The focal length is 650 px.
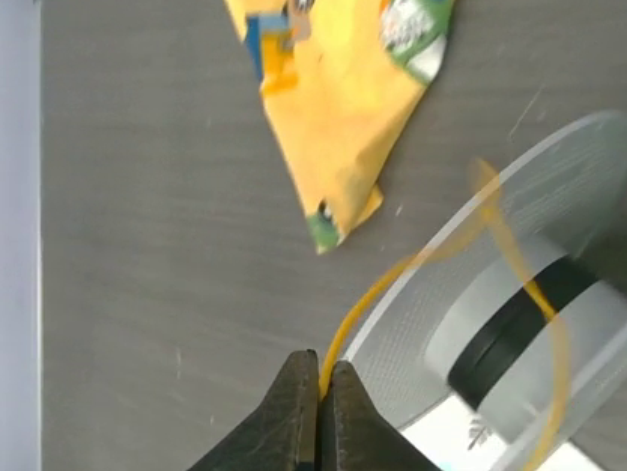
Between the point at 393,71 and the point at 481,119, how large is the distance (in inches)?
2.54

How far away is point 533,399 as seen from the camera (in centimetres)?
24.5

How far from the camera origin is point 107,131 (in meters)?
0.659

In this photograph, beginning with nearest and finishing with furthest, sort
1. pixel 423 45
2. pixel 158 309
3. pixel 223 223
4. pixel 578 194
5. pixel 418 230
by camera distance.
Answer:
pixel 578 194 < pixel 423 45 < pixel 418 230 < pixel 223 223 < pixel 158 309

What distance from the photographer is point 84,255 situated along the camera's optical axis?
2.279 ft

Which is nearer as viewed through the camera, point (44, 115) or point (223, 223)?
point (223, 223)

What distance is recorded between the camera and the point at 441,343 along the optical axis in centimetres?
26.4

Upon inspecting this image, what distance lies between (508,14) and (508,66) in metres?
0.031

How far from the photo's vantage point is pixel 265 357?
1.746 feet

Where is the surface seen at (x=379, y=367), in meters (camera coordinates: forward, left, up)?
(0.247, -0.026, -0.051)

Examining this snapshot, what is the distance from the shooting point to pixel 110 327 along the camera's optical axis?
67.2 centimetres

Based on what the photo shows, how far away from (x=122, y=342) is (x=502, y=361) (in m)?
0.491

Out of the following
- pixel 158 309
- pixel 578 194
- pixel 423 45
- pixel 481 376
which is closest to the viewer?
pixel 481 376

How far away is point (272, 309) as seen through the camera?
52.5 centimetres

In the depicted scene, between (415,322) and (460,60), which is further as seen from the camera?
(460,60)

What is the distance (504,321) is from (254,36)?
320 millimetres

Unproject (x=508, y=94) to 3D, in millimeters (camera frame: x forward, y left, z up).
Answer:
(394, -118, 84)

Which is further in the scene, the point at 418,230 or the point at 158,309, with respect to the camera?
the point at 158,309

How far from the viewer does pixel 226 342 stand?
562 millimetres

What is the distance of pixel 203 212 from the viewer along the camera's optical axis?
57.3 centimetres

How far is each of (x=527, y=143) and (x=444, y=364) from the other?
17.7 cm

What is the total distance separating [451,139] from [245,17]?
187 mm

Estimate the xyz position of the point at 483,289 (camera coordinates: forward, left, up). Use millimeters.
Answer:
(256, -68, -22)
